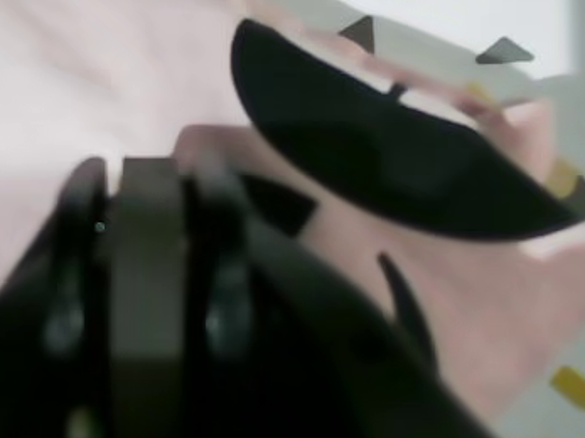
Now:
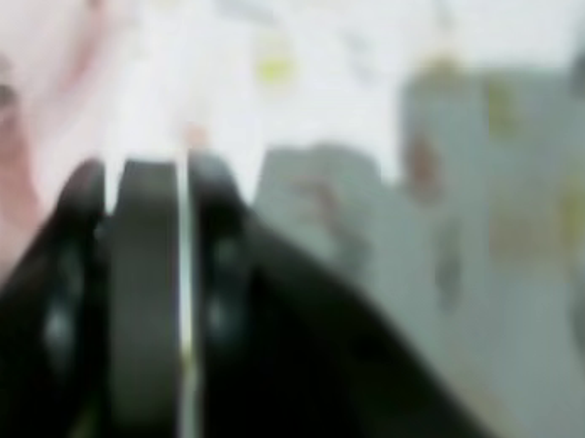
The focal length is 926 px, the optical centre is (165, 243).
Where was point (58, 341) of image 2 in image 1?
on the gripper
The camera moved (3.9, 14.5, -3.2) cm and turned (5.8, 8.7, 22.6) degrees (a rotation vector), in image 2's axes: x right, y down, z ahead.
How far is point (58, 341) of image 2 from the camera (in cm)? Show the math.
In image 1: it moves with the camera, so can't triangulate
Depth by eye: about 8.9 cm
